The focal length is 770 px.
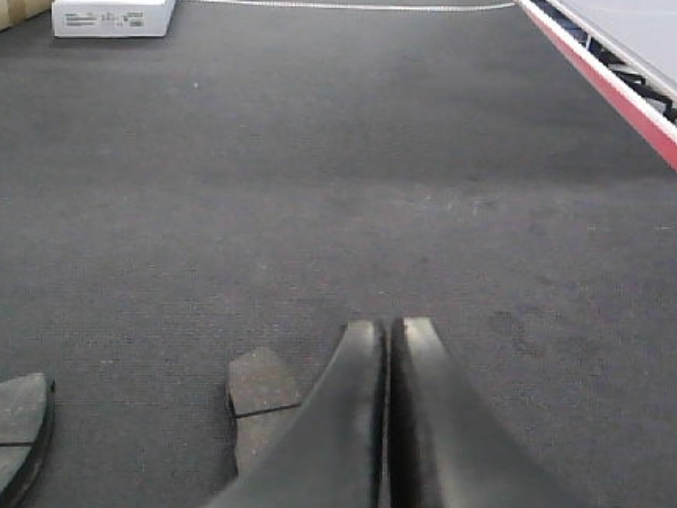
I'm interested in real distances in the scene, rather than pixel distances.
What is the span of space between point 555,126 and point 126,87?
0.462 m

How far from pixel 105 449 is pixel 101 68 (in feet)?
2.120

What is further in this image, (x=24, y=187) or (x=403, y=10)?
(x=403, y=10)

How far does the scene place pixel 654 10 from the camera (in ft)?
2.747

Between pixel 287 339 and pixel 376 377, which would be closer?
pixel 376 377

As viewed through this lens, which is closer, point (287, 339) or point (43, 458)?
point (43, 458)

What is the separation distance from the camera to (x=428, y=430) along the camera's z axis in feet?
0.282

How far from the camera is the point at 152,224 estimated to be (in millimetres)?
561

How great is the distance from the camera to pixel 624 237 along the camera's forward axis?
1.800 ft

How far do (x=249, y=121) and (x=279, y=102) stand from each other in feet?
0.225

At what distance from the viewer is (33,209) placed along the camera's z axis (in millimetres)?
582

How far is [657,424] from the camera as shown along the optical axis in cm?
37.8

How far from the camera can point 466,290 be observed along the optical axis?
0.485 metres

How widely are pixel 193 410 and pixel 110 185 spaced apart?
28.5 cm

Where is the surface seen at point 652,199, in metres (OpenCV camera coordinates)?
(0.250, -0.043, 0.604)

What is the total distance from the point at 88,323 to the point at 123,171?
222mm

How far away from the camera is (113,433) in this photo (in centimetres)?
37.7

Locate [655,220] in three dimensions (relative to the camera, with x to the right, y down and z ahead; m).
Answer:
(0.240, -0.025, 0.574)

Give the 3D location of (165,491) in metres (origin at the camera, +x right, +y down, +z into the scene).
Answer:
(-0.072, 0.100, 0.345)

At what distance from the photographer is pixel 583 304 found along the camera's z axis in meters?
0.470

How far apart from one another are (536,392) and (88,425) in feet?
0.716

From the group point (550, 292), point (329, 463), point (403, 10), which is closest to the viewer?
point (329, 463)

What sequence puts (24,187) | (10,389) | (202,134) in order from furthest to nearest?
(202,134)
(24,187)
(10,389)
